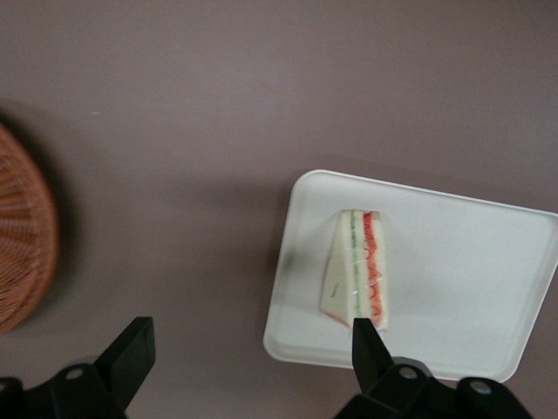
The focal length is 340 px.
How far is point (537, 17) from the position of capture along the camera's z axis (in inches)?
15.60

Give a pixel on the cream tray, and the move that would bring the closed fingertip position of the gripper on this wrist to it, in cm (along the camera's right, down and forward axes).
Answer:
(471, 289), offset (27.7, 5.2, 30.5)

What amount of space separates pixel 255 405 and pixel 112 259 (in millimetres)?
288

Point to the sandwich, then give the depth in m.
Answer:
[357, 279], 0.375 m

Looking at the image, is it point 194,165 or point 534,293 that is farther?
point 534,293

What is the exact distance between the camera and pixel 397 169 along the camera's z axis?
16.75 inches

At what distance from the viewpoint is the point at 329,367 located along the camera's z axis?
19.04 inches

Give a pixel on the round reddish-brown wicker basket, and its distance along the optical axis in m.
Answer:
(22, 236), 0.398 m

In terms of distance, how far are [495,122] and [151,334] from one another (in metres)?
0.456

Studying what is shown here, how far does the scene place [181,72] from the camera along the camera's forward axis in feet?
1.254

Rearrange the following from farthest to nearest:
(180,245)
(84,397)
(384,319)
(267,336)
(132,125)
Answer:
1. (267,336)
2. (180,245)
3. (132,125)
4. (384,319)
5. (84,397)

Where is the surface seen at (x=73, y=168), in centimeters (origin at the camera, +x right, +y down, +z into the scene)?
(-24.5, -5.4, 39.6)

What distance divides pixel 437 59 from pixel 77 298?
1.756 feet

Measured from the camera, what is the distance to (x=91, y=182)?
40.1 centimetres

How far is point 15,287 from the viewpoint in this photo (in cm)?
40.7

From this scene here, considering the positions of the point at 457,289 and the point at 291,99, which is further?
the point at 457,289

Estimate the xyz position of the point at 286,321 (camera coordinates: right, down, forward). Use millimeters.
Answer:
(7, 145, 457)

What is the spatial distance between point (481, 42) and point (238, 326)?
46.6cm

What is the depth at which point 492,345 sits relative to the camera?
49.2 centimetres

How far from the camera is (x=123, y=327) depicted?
446mm
